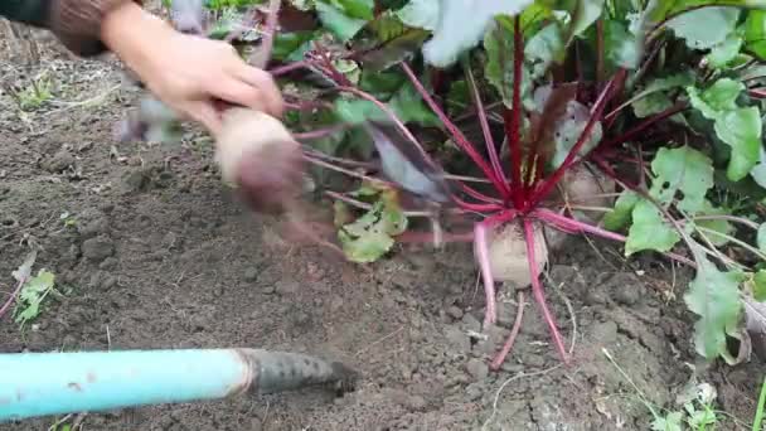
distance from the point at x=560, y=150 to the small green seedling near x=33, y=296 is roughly 2 ft
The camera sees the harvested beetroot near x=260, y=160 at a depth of 3 ft.
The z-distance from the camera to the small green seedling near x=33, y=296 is 4 ft.
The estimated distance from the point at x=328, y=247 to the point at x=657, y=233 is 1 ft.
